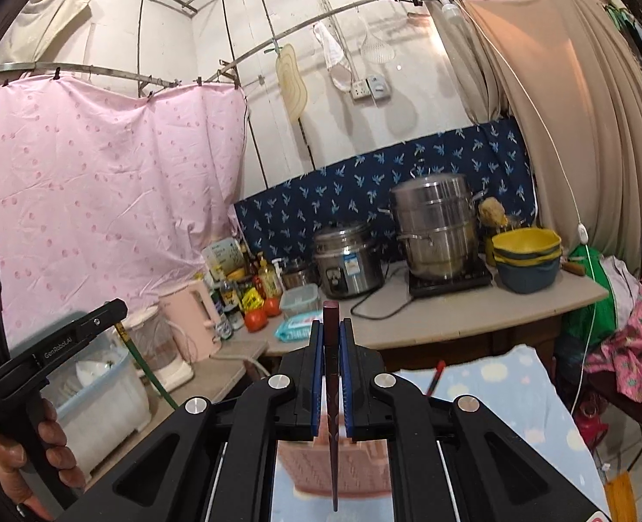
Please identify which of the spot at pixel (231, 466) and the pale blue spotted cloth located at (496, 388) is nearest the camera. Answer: the spot at pixel (231, 466)
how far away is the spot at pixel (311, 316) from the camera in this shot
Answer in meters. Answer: 0.845 m
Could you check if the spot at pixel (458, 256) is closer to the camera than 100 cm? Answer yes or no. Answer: yes
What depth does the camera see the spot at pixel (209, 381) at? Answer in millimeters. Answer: 638 mm
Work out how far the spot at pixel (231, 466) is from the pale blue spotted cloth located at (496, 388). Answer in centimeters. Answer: 54.2 cm
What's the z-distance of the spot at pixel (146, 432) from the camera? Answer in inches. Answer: 17.2 in
